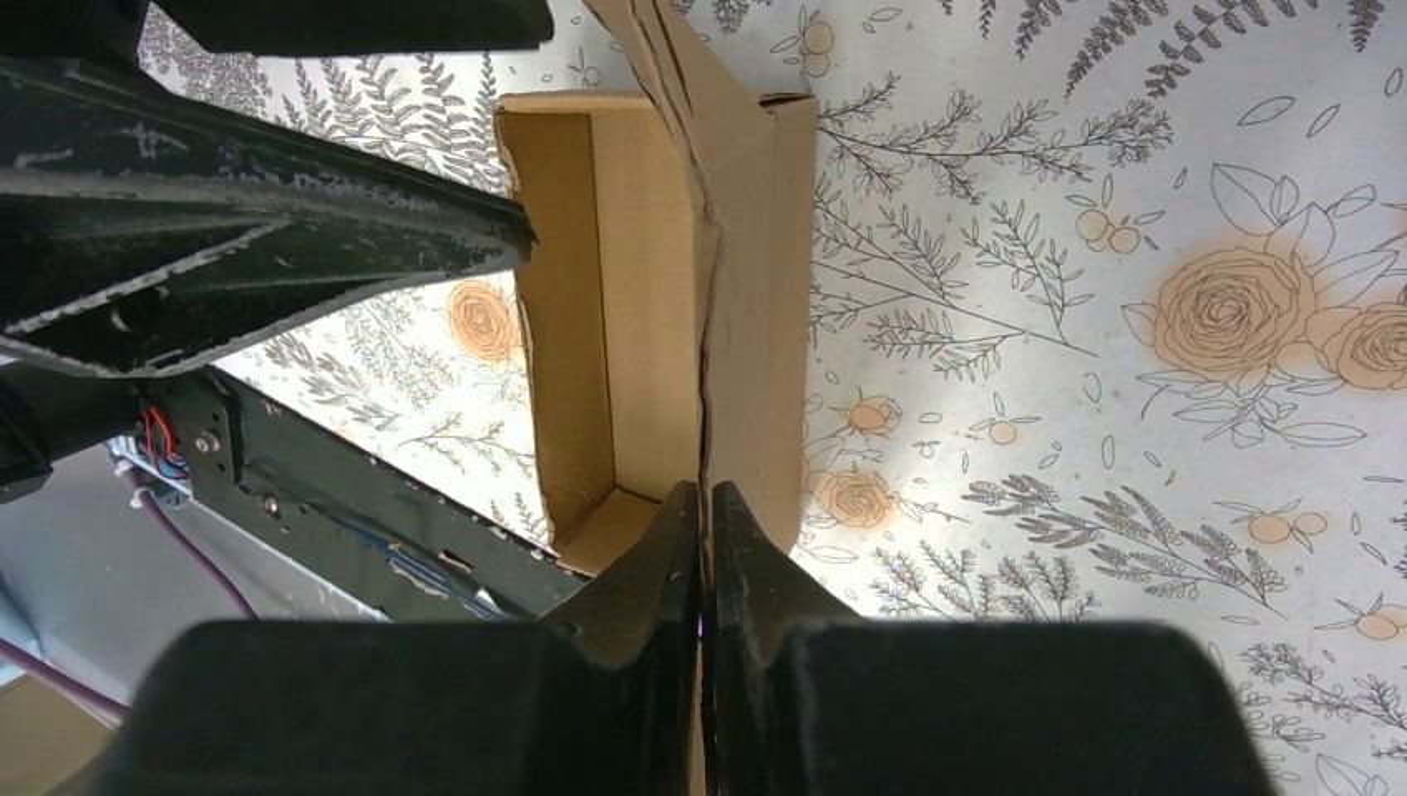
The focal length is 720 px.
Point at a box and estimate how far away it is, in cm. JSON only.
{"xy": [632, 377], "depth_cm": 31.0}
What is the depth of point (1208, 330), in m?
0.221
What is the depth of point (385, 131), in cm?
31.2
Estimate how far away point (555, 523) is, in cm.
30.5
